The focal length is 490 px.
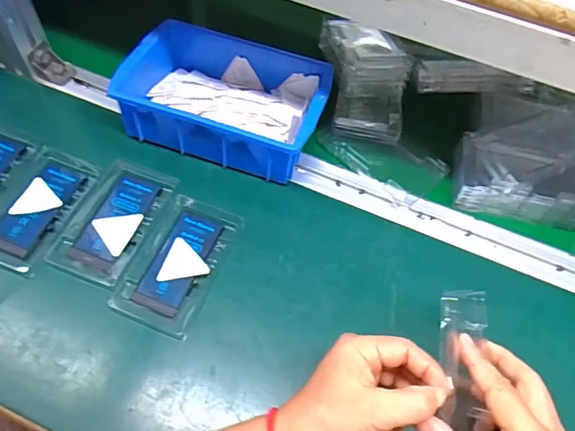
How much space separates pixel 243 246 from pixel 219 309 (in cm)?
6.5

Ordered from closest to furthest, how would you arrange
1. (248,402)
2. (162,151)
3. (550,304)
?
(248,402), (550,304), (162,151)

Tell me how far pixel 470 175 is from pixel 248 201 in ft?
0.74

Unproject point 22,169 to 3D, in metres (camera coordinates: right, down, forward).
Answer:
(-0.265, -0.046, 0.484)

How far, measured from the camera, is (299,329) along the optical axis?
42.0 centimetres

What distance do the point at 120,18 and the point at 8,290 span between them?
0.54 metres

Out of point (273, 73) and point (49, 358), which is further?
point (273, 73)

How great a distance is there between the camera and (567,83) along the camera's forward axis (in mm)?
353

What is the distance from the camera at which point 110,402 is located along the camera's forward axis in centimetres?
38.2

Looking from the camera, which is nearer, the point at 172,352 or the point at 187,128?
the point at 172,352

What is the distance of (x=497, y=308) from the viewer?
453 millimetres

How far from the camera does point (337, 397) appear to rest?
311 mm

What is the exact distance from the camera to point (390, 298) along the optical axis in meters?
0.44

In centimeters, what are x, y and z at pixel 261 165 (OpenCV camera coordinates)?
(-2.5, -5.0, 48.1)

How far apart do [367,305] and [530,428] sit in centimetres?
16.1

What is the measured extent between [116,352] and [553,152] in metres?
0.47

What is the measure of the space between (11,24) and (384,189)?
1.386 ft

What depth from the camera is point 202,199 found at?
0.48m

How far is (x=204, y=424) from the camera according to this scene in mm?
379

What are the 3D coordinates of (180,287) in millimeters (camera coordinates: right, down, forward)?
(-96, 64, 433)

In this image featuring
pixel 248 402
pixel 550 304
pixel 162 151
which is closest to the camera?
pixel 248 402

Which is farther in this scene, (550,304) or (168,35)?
(168,35)

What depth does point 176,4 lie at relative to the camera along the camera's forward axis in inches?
33.26
